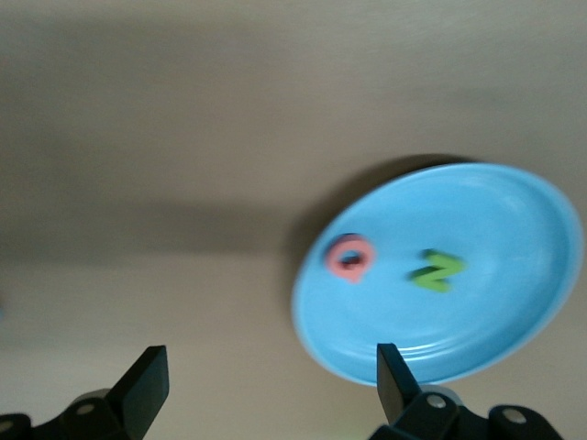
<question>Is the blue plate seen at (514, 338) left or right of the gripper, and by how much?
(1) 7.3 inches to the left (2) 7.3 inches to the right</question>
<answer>(2)</answer>
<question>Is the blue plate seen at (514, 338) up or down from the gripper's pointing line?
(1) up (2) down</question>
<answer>(2)</answer>
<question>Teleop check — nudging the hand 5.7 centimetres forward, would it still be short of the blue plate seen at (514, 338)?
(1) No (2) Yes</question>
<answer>(2)</answer>
